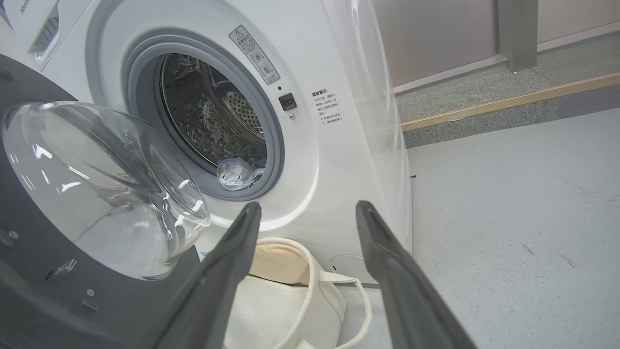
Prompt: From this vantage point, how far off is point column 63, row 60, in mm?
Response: That's 427 millimeters.

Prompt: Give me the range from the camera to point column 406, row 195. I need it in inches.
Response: 26.1 inches or so.

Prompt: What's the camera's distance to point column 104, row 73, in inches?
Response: Around 17.4 inches.

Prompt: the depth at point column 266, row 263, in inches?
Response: That's 23.1 inches.

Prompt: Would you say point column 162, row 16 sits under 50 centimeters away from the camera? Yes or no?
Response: Yes.

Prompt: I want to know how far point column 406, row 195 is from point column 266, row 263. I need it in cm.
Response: 41.7 centimeters or so.

